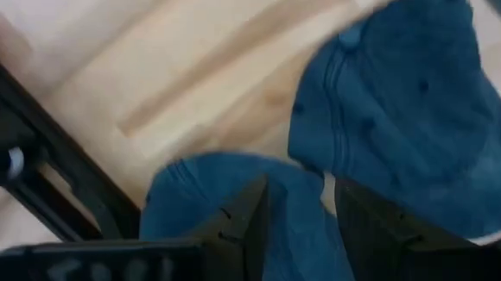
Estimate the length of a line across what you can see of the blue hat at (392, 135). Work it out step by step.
Physical size ~ 16.2 cm
Endpoints: (312, 167), (498, 95)
Size in the image = sqrt((498 - 312)**2 + (167 - 95)**2) = 199 px
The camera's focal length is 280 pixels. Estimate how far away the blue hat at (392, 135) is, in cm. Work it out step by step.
Depth = focal length * physical size / size in the image = 280 * 16.2 / 199 = 22.8 cm
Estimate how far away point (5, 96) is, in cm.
23.8
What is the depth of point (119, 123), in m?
0.265
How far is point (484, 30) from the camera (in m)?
0.231
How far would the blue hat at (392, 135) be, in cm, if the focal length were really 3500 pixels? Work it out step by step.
Depth = focal length * physical size / size in the image = 3500 * 16.2 / 199 = 284.9 cm
